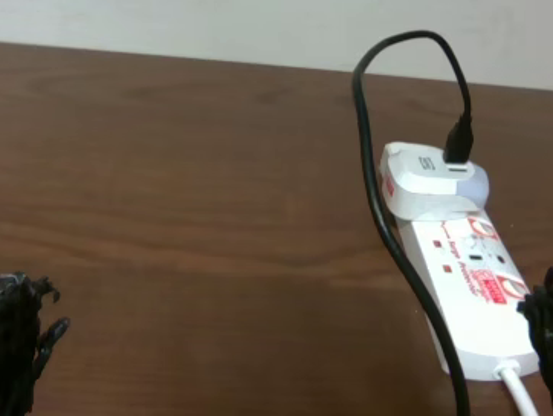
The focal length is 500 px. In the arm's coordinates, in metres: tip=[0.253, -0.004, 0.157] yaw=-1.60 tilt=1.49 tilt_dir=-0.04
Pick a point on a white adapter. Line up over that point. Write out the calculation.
White adapter: pixel (436, 191)
Where the gripper would land: below the picture
Error right in the picture ~ 0.116 m
Error up in the picture ~ 0.213 m
Picture right, in the arm's axes = (cos(yaw), sin(yaw)) = (cos(-1.60), sin(-1.60)) = (-0.029, -1.000)
Picture up, in the arm's axes = (-sin(yaw), cos(yaw)) = (1.000, -0.029)
Move = error right * picture right + error up * picture up = 0.116 * (-0.029, -1.000) + 0.213 * (1.000, -0.029) = (0.210, -0.122) m
New position = tip + move = (0.253, -0.004) + (0.210, -0.122) = (0.463, -0.126) m
Distance to move = sqrt(0.210**2 + (-0.122)**2) = 0.243 m
Lined up before moving (within 0.02 m)? 0.243 >= 0.02, so no
